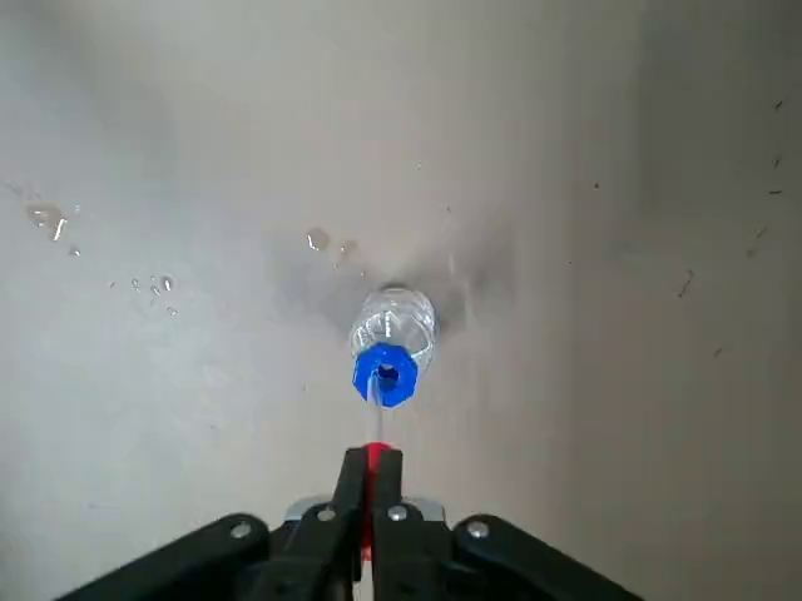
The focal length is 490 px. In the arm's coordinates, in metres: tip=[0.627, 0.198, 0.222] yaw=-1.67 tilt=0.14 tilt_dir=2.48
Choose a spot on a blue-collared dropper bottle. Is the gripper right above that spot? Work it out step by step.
Blue-collared dropper bottle: pixel (395, 336)
Going straight down, the gripper lands at: (402, 355)
Offset right in the picture ~ -0.006 m
Offset up in the picture ~ 0.005 m
Picture right, in the arm's axes = (cos(yaw), sin(yaw)) = (cos(-1.67), sin(-1.67)) = (-0.099, -0.995)
Picture up, in the arm's axes = (-sin(yaw), cos(yaw)) = (0.995, -0.099)
Move = offset right * picture right + offset up * picture up = -0.006 * (-0.099, -0.995) + 0.005 * (0.995, -0.099) = (0.006, 0.005) m
Goal = tip + move = (0.627, 0.198) + (0.006, 0.005) = (0.633, 0.203) m
Distance to move = sqrt(0.006**2 + 0.005**2) = 0.008 m
Lined up (within 0.02 m)? 0.008 < 0.02, so yes
